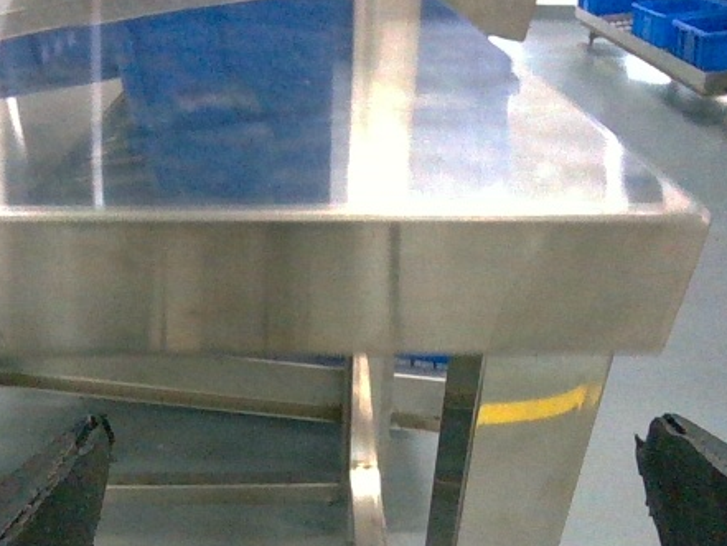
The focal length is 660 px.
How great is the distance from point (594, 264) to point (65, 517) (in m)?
0.138

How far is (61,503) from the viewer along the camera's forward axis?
8.0cm

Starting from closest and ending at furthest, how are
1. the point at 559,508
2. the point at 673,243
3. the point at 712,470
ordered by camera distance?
the point at 712,470
the point at 673,243
the point at 559,508

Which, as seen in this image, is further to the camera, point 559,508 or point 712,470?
point 559,508

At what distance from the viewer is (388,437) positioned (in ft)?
2.948

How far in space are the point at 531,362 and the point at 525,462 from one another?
36 mm

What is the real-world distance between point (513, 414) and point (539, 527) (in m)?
0.048

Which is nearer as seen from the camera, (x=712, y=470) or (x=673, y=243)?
(x=712, y=470)

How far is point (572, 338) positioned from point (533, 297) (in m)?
0.018

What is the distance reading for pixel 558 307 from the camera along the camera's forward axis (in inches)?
6.98

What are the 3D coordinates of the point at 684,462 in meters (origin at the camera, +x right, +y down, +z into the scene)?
(0.043, 0.026, 0.092)

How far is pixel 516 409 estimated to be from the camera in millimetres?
200

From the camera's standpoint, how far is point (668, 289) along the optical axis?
17.9 centimetres

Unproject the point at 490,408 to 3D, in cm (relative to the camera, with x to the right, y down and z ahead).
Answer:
(3.7, 4.0, 19.8)

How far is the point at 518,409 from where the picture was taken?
200 mm

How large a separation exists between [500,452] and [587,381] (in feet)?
0.112

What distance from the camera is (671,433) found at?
0.095 m

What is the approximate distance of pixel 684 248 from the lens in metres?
0.174

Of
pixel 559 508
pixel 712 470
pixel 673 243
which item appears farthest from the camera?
pixel 559 508

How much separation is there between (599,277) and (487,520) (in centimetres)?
9.3

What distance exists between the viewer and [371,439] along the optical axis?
0.864 meters

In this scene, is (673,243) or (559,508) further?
(559,508)

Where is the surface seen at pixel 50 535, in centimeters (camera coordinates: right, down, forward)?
(-3.8, 3.2, 7.8)
